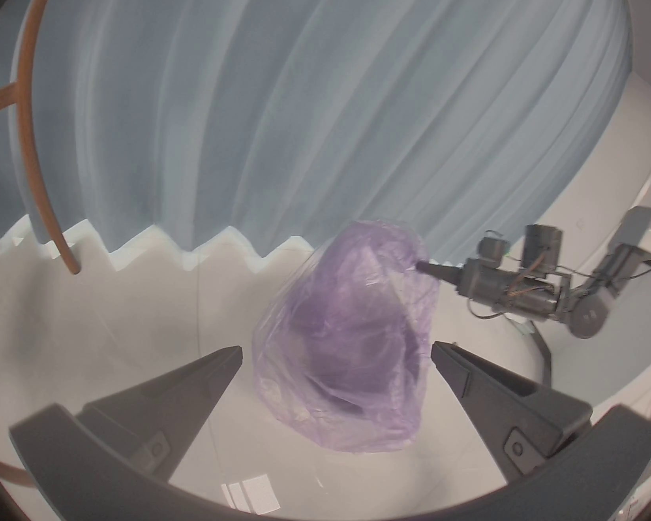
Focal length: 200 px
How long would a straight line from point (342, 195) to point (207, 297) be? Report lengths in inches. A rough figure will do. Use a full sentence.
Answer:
The segment joining point (342, 195) and point (207, 297) has a length of 16 inches.
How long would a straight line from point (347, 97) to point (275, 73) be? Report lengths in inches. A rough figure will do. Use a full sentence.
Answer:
The segment joining point (347, 97) and point (275, 73) has a length of 6 inches.
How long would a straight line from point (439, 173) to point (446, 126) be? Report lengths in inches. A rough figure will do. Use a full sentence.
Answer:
The segment joining point (439, 173) and point (446, 126) has a length of 5 inches.
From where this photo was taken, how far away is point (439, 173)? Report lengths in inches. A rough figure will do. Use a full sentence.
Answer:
Point (439, 173) lies at roughly 20 inches from the camera.
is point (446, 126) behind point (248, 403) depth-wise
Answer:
yes
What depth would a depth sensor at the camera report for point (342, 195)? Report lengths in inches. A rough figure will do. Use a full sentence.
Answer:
Point (342, 195) is at a depth of 21 inches.
